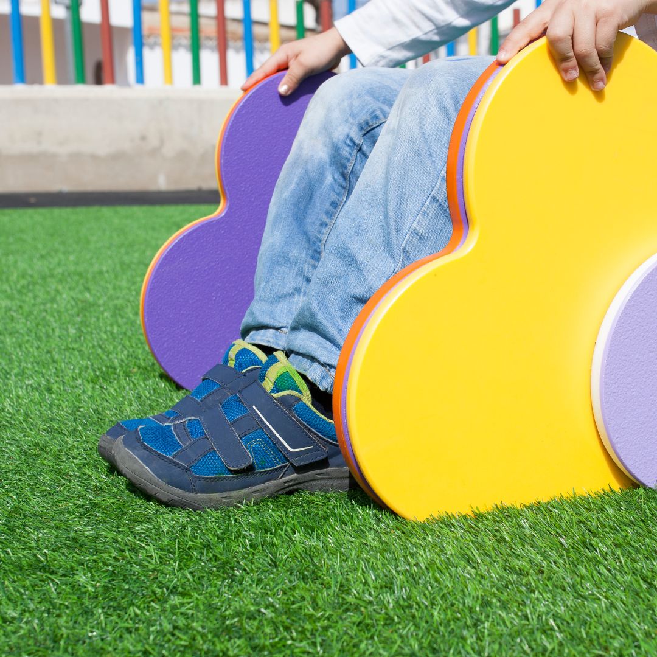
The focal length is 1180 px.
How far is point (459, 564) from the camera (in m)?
0.801
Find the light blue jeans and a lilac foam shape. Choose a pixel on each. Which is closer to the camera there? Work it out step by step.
Light blue jeans: pixel (354, 204), depth ≈ 93.3 cm
Lilac foam shape: pixel (224, 238), depth ≈ 121.5 cm
Depths: 93.3 < 121.5
Closer to the camera: light blue jeans
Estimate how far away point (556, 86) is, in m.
0.849
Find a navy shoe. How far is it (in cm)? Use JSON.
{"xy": [236, 442], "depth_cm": 91.0}
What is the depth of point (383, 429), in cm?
84.2
